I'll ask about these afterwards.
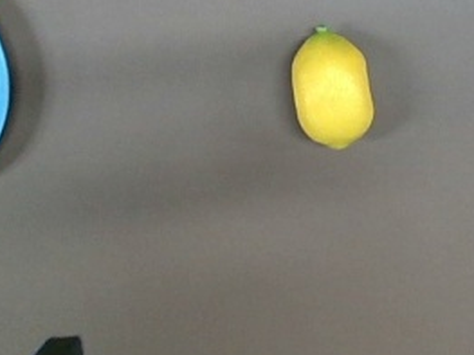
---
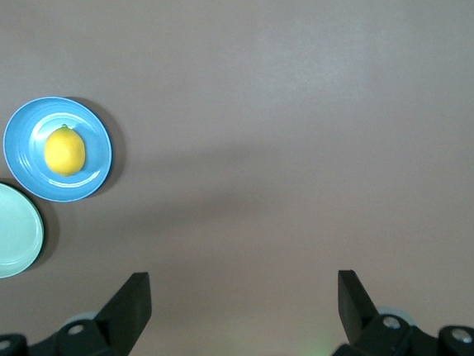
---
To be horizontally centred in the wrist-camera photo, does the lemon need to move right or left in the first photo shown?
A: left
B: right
A: left
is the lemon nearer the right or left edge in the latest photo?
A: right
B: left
B: left
